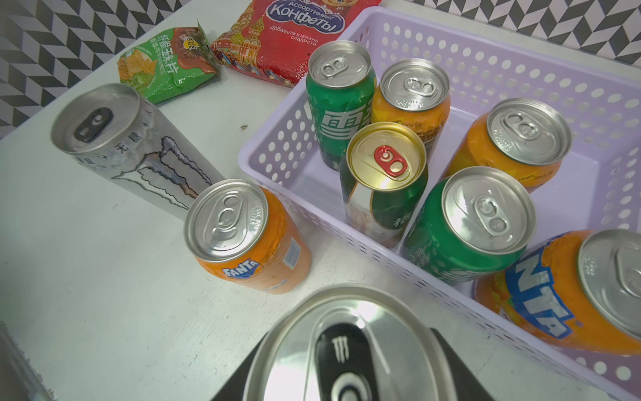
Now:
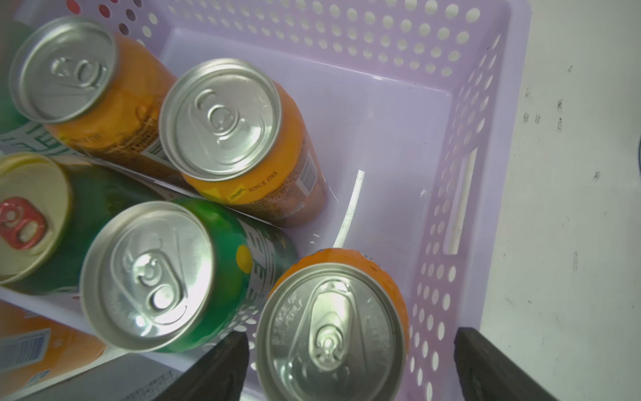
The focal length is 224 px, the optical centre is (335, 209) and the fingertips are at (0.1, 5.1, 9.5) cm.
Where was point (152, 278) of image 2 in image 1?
[490, 211]
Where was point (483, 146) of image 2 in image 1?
out of view
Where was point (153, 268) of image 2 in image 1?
[491, 205]
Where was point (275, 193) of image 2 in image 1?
[538, 188]
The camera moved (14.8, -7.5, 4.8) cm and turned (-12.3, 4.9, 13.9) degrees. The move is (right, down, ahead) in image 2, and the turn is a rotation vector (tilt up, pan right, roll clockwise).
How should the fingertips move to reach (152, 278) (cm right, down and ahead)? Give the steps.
Same point in image 1: (490, 211)
Lens distortion: small
Without the rotation = (490, 211) rotated by (12.3, -4.9, -13.9) degrees = (459, 129)
Shift in x = 459 - 152 = 307 px
Pixels from centre = 459 - 335 = 124 px
Depth = (focal length * move right - pixels from centre * move ahead) / shift = (224 * 14.8 - 124 * 4.8) / 307 = (3315.2 - 595.2) / 307 = 2720 / 307 = 8.9 cm
Right of the camera = (x - centre x) * depth / focal length = (152 - 335) * 8.9 / 224 = -7.3 cm
Down from the camera = (y - centre y) * depth / focal length = (278 - 209) * 8.9 / 224 = 2.7 cm
From the fingertips = (right, down, depth) - fingertips = (-7.3, 2.7, 8.9) - (0.1, 5.1, 9.5) = (-7.4, -2.4, -0.6) cm
Would closing now pinch that exact spot? no
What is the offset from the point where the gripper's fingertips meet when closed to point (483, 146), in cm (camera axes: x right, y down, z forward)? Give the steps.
Same point in image 1: out of view, so can't triangulate
Estimated depth: about 13.8 cm
Right of the camera: about 9.1 cm
Down from the camera: about -3.6 cm
From the fingertips = (right, down, depth) - fingertips = (9.1, -3.6, 13.8) - (0.1, 5.1, 9.5) = (9.0, -8.7, 4.3) cm
Would closing now pinch that exact spot? no
